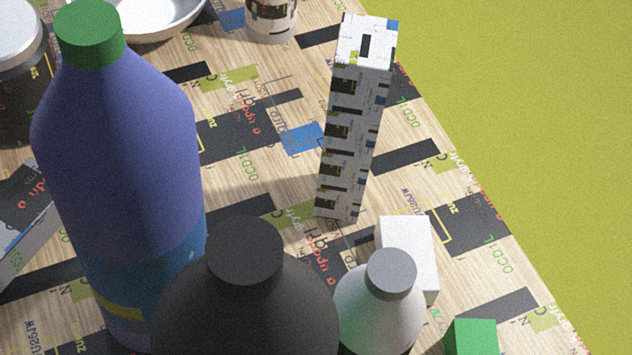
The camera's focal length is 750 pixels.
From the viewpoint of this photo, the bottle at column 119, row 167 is 375 millimeters away.
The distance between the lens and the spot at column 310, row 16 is 786 millimeters.
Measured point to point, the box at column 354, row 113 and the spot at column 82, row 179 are 213 millimeters apart.
